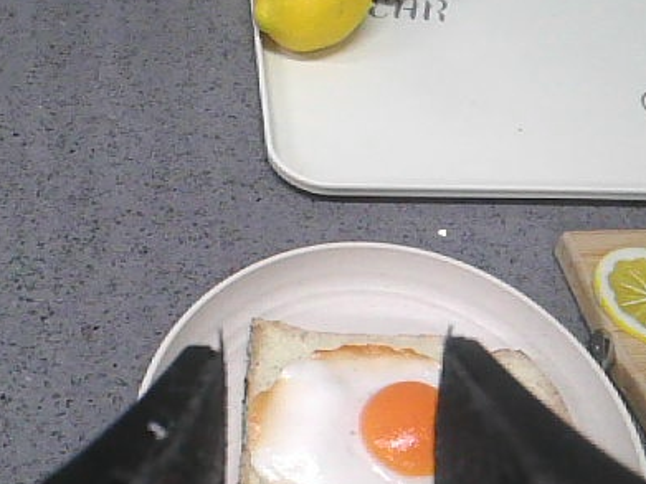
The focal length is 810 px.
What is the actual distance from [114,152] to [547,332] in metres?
0.237

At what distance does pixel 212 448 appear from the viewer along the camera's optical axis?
0.342ft

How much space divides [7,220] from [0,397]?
0.097 m

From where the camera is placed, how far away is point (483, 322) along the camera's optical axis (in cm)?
37.1

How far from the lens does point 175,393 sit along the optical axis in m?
0.098

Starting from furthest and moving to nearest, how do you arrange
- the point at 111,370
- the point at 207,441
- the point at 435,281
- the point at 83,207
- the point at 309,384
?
1. the point at 83,207
2. the point at 435,281
3. the point at 111,370
4. the point at 309,384
5. the point at 207,441

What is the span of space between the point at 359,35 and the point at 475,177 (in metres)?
0.142

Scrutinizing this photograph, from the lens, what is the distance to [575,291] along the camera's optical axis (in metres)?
0.401

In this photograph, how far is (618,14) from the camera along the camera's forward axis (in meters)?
0.602

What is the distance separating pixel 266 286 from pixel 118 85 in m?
0.178

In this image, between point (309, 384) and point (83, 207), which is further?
point (83, 207)

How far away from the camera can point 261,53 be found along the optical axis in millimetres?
482

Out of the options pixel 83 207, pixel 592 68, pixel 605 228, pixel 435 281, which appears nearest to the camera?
pixel 435 281

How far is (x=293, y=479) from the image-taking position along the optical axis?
296mm

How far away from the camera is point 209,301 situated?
341 mm

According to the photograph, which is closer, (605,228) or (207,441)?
(207,441)

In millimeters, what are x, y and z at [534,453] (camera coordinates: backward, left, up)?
(-85, -22, -22)

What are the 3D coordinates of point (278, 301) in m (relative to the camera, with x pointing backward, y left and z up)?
(-0.365, 0.020, -0.027)

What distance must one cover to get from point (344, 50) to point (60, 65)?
0.175 meters

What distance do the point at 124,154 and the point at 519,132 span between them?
9.14 inches

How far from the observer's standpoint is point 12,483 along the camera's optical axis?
1.004 feet

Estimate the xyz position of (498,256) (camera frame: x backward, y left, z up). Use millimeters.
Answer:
(-420, -91, -8)

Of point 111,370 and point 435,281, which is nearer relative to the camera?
point 111,370
